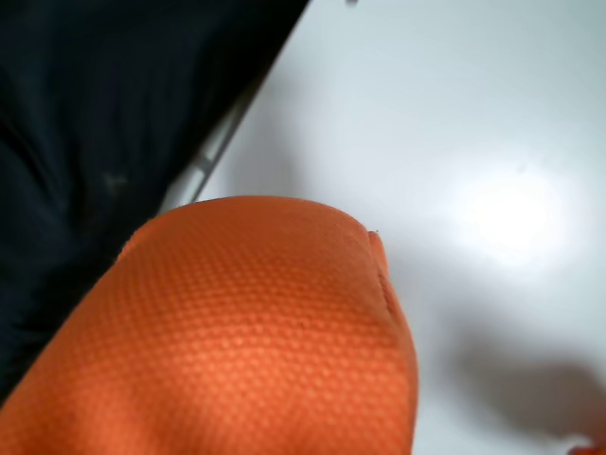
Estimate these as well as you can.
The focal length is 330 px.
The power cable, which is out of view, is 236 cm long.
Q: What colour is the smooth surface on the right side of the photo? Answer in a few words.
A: White or very pale grey.
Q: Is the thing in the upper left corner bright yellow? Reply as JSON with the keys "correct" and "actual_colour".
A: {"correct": false, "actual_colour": "very dark, nearly black"}
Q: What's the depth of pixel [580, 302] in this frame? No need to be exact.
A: 21 cm
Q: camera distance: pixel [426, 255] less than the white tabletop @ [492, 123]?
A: no
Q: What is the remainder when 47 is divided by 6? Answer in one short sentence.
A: The remainder is 5.
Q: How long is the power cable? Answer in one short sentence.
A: The power cable is 236 cm long.
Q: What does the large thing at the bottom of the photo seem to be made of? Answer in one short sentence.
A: It seems to be made of a textured, woven-looking fabric.
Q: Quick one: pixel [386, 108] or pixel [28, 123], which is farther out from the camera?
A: pixel [28, 123]
